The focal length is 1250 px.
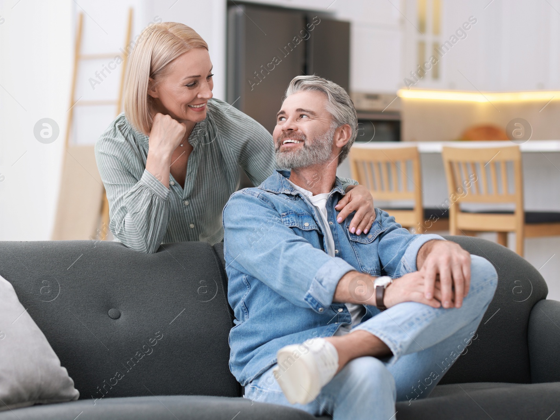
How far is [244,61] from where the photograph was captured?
8.67 m

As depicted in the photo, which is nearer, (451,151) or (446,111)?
(451,151)

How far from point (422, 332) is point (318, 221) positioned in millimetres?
751

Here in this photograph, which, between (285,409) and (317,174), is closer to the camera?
(285,409)

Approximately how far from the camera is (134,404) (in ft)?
8.16

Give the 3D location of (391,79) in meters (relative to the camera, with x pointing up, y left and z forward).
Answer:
(1.12, -0.96, 10.80)

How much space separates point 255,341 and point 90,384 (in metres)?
0.41

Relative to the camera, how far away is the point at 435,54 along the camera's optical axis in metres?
11.4

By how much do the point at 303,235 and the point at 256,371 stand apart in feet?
1.45

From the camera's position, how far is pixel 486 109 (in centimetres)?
1258

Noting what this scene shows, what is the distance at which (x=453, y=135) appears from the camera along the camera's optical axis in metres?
12.2

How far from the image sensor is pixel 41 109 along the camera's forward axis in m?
8.39

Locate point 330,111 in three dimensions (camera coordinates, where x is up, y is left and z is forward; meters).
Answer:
(0.28, -0.14, 3.53)

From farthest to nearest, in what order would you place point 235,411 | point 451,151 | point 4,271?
point 451,151
point 4,271
point 235,411

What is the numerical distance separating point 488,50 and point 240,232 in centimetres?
919

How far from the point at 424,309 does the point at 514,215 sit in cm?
384

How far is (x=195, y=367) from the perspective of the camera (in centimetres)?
317

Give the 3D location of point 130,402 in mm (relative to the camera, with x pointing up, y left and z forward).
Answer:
(-410, 319, 2677)

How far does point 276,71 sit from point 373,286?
634 centimetres

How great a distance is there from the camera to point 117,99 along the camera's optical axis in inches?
323

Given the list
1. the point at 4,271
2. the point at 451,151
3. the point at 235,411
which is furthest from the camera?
the point at 451,151

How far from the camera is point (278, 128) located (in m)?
3.49

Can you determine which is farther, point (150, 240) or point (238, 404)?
point (150, 240)
